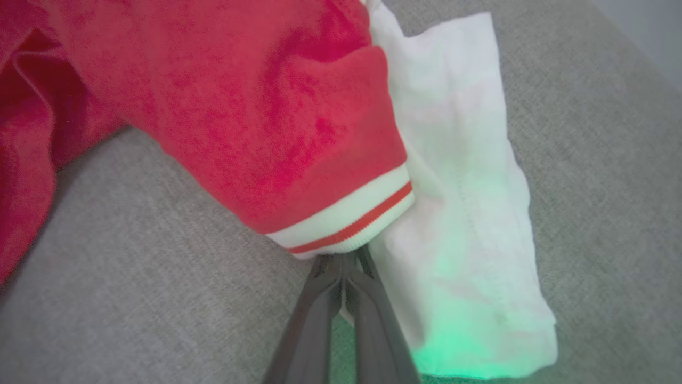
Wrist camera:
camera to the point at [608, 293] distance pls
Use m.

Its depth is about 0.098 meters.

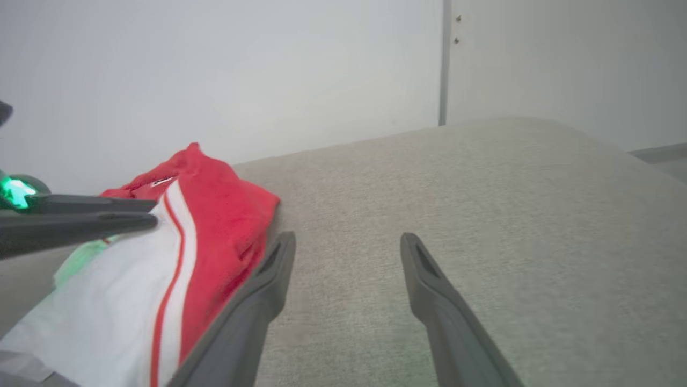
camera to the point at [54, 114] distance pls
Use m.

Its depth is about 0.508 meters.

